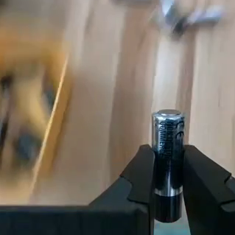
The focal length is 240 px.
1. What's the length of the vector from the dark silvery battery at column 168, row 140 to point column 38, row 198? Reply in plain English.
21.4 cm
2. Need the farther of the dark silvery battery at column 168, row 140 and point column 38, row 198 from the camera. Reply in plain English.
I'd go with point column 38, row 198.
3. Camera-to-point column 6, row 55 range? Reply in plain English.
Close to 28.4 cm.
4. Between point column 155, row 157 and point column 51, row 85, what's closest to the camera? Reply in plain English.
Point column 155, row 157 is closest.
5. i need the depth for point column 13, row 17
Reply in plain English.
Depth: 29.2 cm.
6. Depth reading at point column 7, row 94? Reply in plain English.
About 27.6 cm from the camera.
7. How far off is point column 6, row 55 from point column 135, row 162? Reply in plain English.
About 25.2 cm.
8. camera to point column 135, row 162 distance pls
Reply in plain English.
It's 8.5 cm away.
